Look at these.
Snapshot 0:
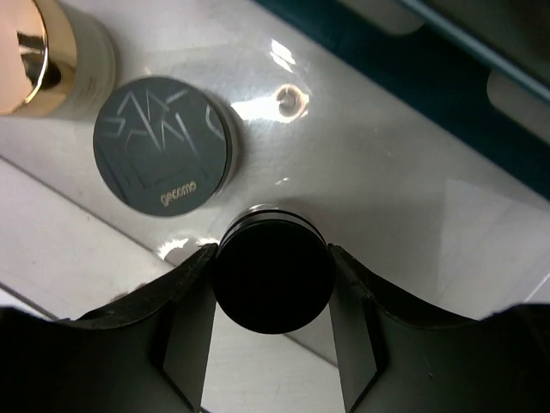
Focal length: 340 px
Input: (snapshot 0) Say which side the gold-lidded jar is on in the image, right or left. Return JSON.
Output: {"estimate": "left"}
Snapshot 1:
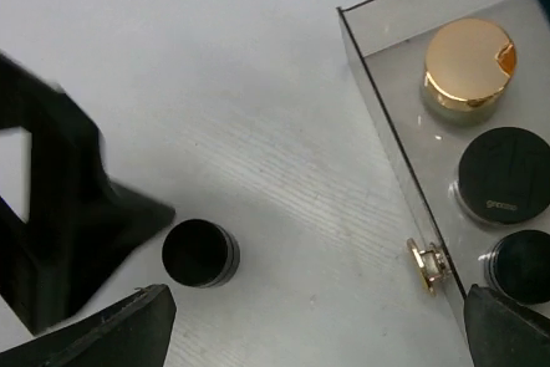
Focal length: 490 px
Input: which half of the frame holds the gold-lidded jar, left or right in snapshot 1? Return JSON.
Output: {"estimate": "right"}
